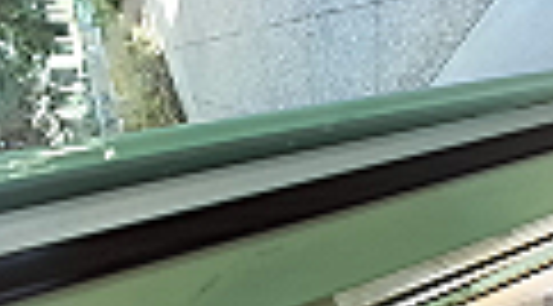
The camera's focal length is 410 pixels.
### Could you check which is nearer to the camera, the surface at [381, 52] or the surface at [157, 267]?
surface at [157, 267]

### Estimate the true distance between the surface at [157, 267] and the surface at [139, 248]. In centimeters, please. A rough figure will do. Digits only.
1

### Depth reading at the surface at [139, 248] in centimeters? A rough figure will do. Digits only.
15

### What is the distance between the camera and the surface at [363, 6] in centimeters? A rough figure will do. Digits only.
124

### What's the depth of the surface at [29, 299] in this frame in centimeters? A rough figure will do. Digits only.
14

